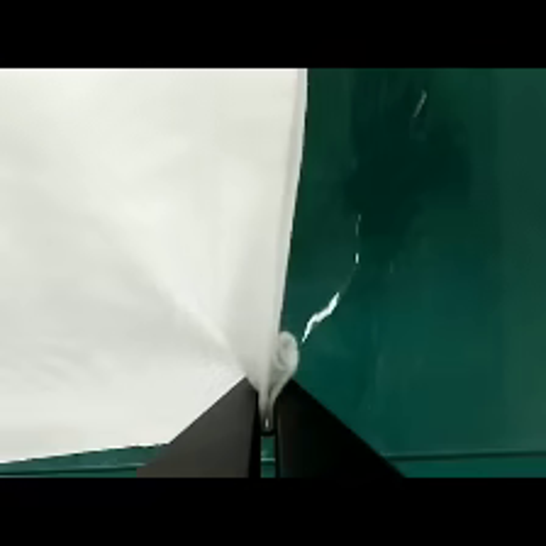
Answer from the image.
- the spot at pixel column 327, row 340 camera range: 10.2 in
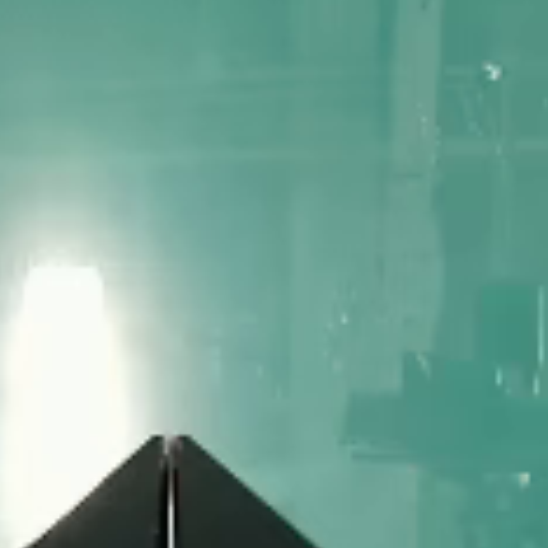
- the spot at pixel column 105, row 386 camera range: 14.8 in
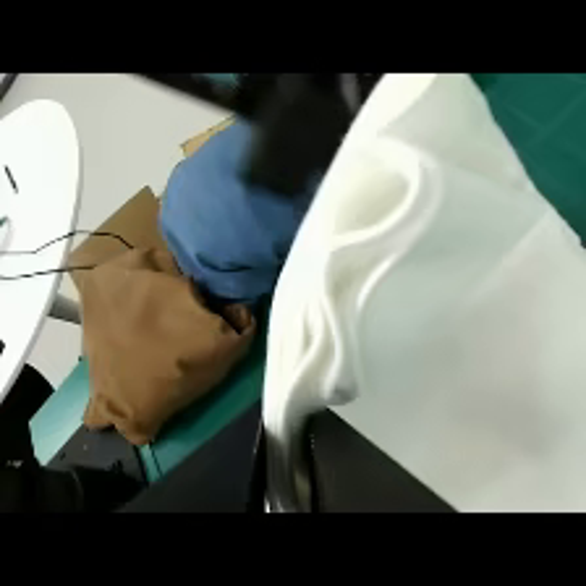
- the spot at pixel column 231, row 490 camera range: 4.4 in
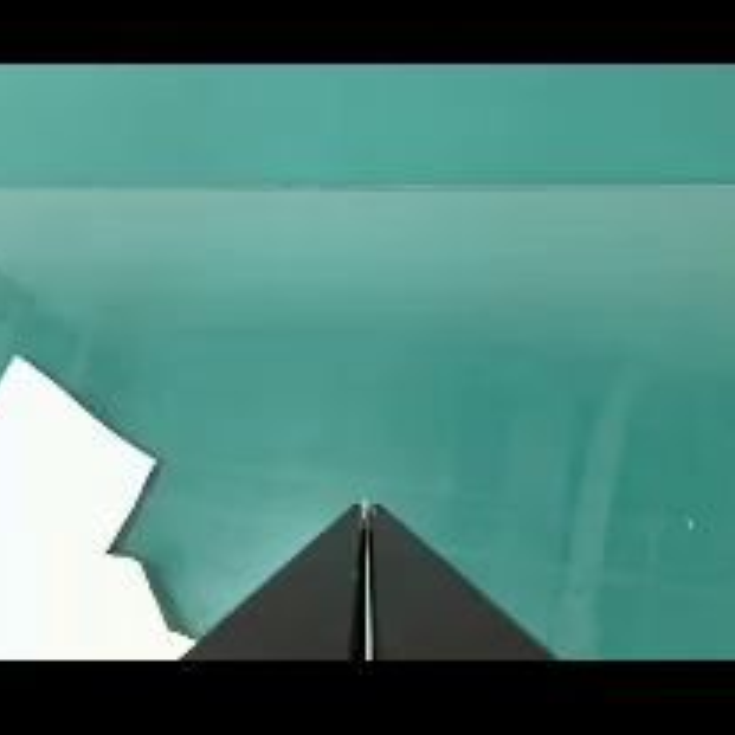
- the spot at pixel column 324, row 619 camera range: 4.5 in
